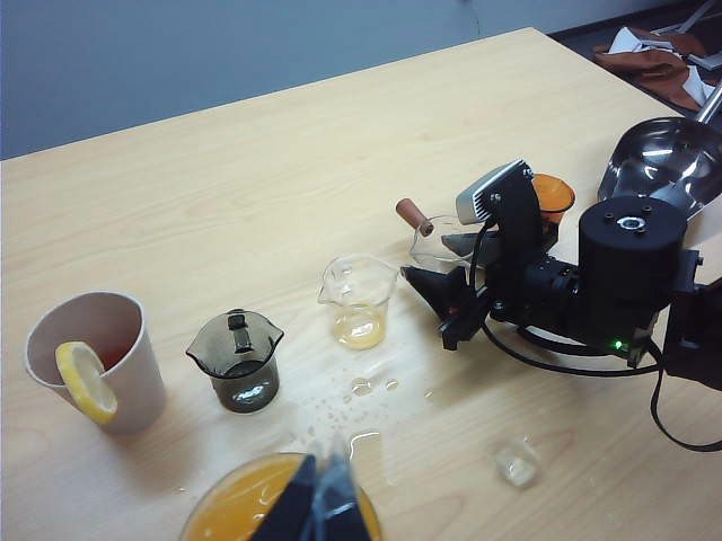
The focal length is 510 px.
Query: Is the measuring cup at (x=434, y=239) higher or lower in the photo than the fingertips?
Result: Higher.
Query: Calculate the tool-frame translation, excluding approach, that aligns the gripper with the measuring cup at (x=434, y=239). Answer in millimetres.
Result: Right: 68 millimetres / down: 132 millimetres.
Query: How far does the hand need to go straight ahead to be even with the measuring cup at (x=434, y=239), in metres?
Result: Around 0.383 metres.
